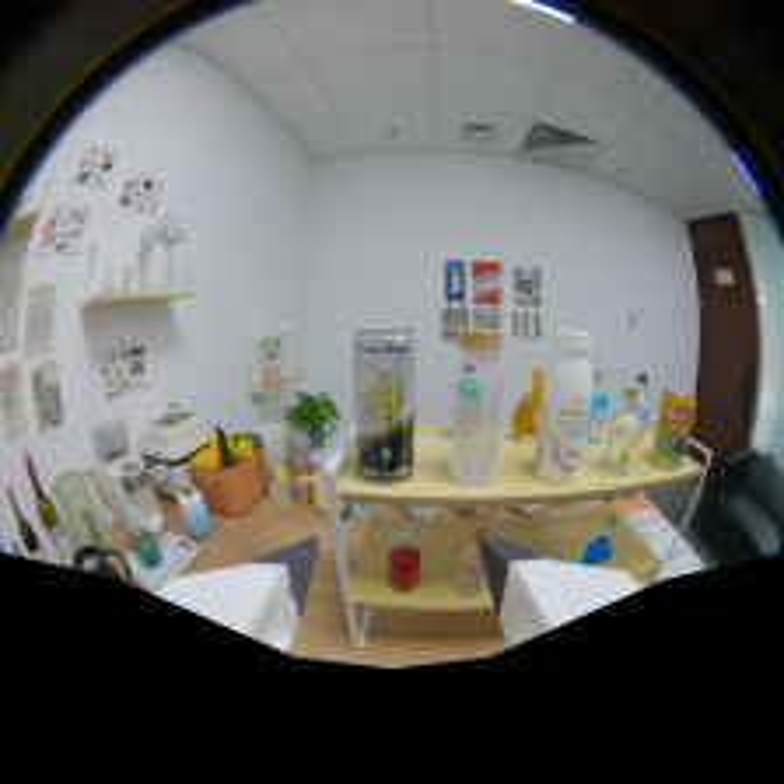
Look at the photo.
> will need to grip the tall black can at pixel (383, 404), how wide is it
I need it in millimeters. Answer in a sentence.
The estimated width of the tall black can at pixel (383, 404) is 52 millimeters.
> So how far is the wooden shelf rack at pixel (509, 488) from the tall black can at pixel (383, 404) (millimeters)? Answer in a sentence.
The segment joining the wooden shelf rack at pixel (509, 488) and the tall black can at pixel (383, 404) has a length of 144 millimeters.
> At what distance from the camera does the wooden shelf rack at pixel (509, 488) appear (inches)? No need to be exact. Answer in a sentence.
The wooden shelf rack at pixel (509, 488) sits 11 inches from the camera.
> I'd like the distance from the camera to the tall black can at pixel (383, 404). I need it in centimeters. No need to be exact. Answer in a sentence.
Along the camera's viewing axis, the tall black can at pixel (383, 404) is 26 centimeters out.
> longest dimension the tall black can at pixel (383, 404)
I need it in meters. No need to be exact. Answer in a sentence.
End to end, the tall black can at pixel (383, 404) spans about 0.13 meters.
